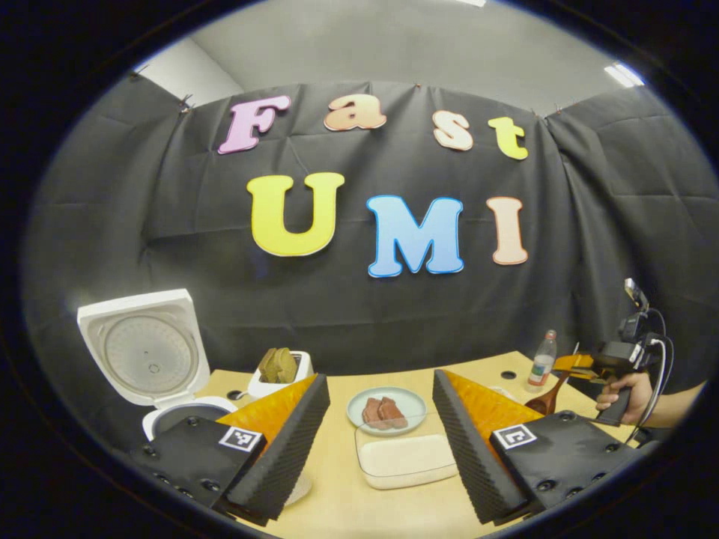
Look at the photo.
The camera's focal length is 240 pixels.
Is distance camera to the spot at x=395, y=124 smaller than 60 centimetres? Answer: no
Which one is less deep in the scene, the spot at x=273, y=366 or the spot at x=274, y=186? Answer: the spot at x=273, y=366
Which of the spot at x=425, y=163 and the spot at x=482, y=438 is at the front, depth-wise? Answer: the spot at x=482, y=438
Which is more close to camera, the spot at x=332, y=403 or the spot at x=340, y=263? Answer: the spot at x=332, y=403
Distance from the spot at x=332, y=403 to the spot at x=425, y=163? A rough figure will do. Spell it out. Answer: one hundred centimetres
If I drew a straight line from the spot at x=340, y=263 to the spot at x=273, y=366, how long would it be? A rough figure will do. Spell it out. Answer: forty-five centimetres
